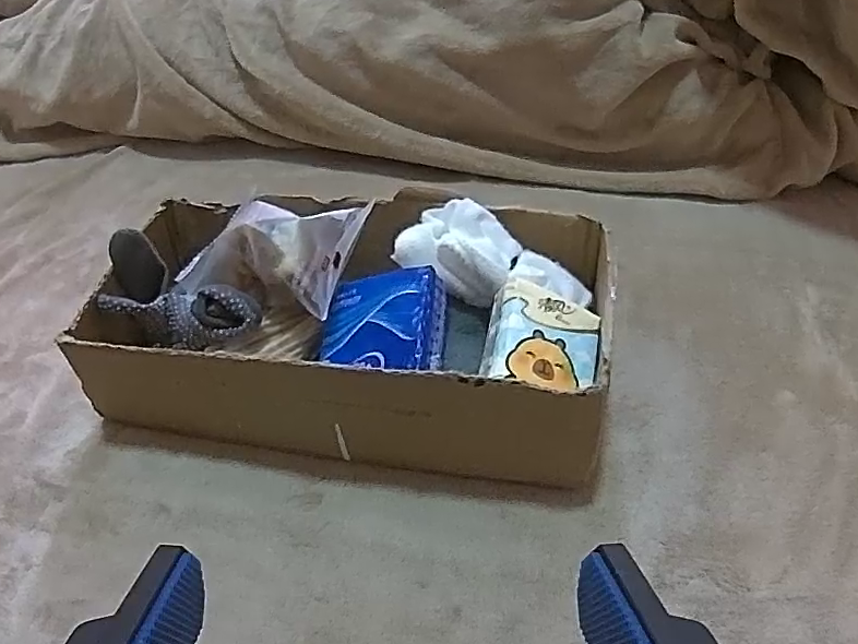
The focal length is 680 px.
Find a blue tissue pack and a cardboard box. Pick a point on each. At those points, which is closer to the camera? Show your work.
Blue tissue pack: pixel (391, 318), depth ≈ 30.5 cm
Cardboard box: pixel (433, 421), depth ≈ 27.6 cm
Compare the depths: 27.6 < 30.5
Closer to the camera: cardboard box
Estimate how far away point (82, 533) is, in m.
0.306
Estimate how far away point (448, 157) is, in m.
0.490
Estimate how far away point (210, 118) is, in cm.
54.6
